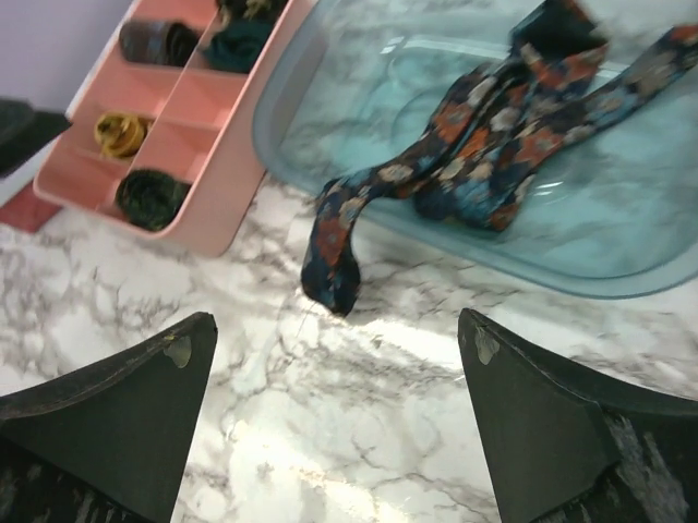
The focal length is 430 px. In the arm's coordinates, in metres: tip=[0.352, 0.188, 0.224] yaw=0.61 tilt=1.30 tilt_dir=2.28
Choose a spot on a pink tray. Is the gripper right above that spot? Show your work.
Pink tray: at (200, 106)
Spot straight below the gripper: (438, 388)
Gap right in the image: about -0.229 m
Gap up in the image: about 0.314 m
Image right, in the arm's axes = (cos(yaw), sin(yaw)) = (cos(0.61), sin(0.61)) = (0.820, 0.573)
Image up, in the arm's axes = (-sin(yaw), cos(yaw)) = (-0.573, 0.820)
Move = gap right * image right + gap up * image up = -0.229 * (0.820, 0.573) + 0.314 * (-0.573, 0.820) = (-0.368, 0.126) m
Goal = tip + move = (0.352, 0.188) + (-0.368, 0.126) = (-0.016, 0.314) m
Length of the move = sqrt((-0.368)^2 + 0.126^2) = 0.389 m
Lined up (within 0.02 m)? 0.389 >= 0.02, so no
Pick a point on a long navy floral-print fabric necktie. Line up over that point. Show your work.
Long navy floral-print fabric necktie: at (505, 117)
Spot straight below the gripper: (438, 388)
Gap right in the image: about 0.081 m
Gap up in the image: about 0.201 m
Image right, in the arm's axes = (cos(yaw), sin(yaw)) = (cos(0.61), sin(0.61)) = (0.820, 0.573)
Image up, in the arm's axes = (-sin(yaw), cos(yaw)) = (-0.573, 0.820)
Move = gap right * image right + gap up * image up = 0.081 * (0.820, 0.573) + 0.201 * (-0.573, 0.820) = (-0.049, 0.211) m
Goal = tip + move = (0.352, 0.188) + (-0.049, 0.211) = (0.303, 0.399) m
Length of the move = sqrt((-0.049)^2 + 0.211^2) = 0.217 m
Lined up already (within 0.02 m)? 0.217 >= 0.02, so no
